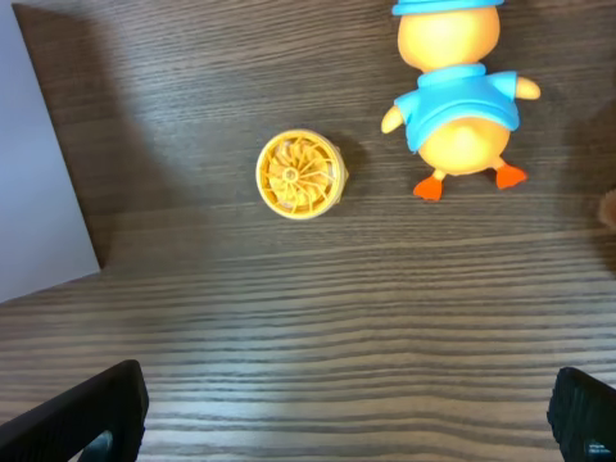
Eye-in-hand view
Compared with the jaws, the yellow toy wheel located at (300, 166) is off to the left.
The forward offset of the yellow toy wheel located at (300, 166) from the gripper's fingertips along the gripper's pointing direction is 15.9 cm.
